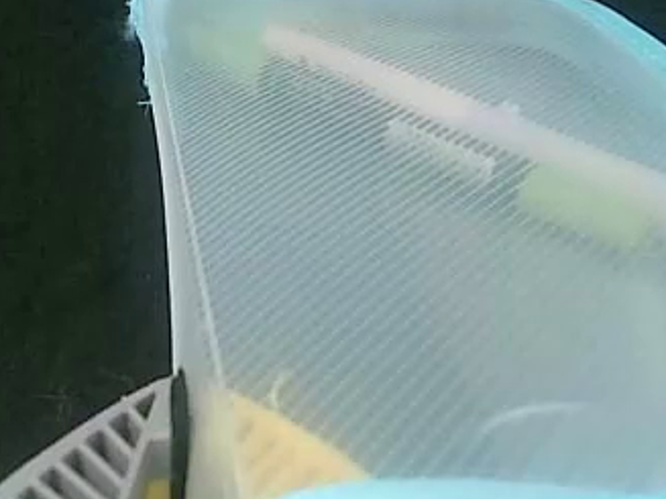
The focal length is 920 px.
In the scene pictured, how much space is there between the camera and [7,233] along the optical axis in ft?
0.909

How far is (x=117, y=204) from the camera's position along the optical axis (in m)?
0.282

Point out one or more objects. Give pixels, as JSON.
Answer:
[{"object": "pouch", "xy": [463, 314]}]

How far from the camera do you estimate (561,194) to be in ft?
0.805

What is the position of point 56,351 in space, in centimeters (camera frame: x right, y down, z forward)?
(-8.2, 3.0, 26.9)

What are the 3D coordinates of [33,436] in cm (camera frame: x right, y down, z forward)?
(-8.6, 5.4, 26.0)

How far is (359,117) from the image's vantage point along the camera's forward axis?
0.831 feet

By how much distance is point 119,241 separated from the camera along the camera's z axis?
279mm

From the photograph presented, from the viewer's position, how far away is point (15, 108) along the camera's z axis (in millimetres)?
288

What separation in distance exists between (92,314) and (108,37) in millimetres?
91

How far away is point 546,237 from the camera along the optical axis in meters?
0.234

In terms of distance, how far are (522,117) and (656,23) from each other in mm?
84

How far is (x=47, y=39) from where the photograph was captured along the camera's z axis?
0.295 m

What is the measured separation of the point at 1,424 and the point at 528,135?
6.67 inches
